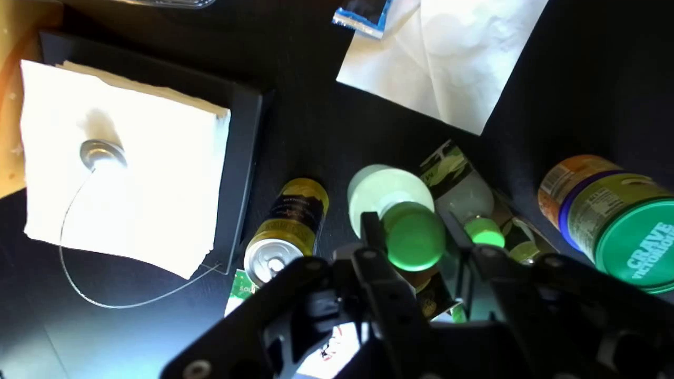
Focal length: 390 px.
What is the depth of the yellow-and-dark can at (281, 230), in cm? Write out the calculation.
Physical span ≈ 5.0 cm
Edge pixels: (265, 220), (313, 249)
Span in the image = √((313 - 265)² + (249 - 220)²) = 56 px
Distance = focal length · physical span / span in the image = 390 · 5.0 / 56 = 34.8 cm
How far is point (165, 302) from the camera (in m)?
0.537
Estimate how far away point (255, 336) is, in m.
0.089
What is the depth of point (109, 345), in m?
0.579
